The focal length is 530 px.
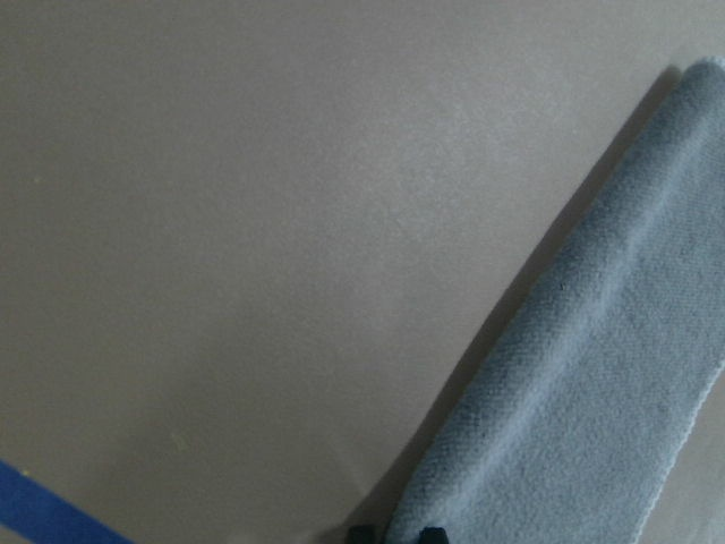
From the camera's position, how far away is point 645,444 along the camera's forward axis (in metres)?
0.216

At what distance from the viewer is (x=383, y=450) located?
16.1 cm

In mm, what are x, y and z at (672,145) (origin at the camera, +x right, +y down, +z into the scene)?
(125, -52, 212)

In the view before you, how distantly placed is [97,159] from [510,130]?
129 millimetres

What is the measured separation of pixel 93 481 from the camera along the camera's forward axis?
12.2 centimetres

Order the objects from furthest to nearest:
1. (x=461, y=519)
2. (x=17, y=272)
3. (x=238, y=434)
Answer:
(x=461, y=519)
(x=238, y=434)
(x=17, y=272)

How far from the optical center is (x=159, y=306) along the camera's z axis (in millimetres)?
127

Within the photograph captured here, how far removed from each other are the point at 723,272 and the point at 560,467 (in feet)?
0.417

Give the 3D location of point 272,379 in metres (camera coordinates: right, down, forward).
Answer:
(-0.024, 0.028, 0.142)

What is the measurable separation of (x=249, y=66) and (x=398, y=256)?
0.067m

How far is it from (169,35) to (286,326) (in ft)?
0.255

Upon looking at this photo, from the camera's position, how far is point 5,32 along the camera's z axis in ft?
0.358

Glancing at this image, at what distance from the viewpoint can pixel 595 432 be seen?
200 millimetres

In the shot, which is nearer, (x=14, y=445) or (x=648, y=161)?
(x=14, y=445)

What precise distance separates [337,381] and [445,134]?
8.4 centimetres

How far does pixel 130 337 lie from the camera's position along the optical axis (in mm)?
124

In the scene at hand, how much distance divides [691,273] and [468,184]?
124 millimetres

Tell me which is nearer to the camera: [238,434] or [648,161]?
[238,434]

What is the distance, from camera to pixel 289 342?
5.68 inches

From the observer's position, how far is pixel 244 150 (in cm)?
13.5

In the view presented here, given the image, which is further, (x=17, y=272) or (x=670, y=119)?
(x=670, y=119)

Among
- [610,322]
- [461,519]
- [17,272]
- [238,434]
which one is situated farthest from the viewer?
[610,322]

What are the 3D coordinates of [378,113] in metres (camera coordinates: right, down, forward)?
(0.005, -0.047, 0.155)
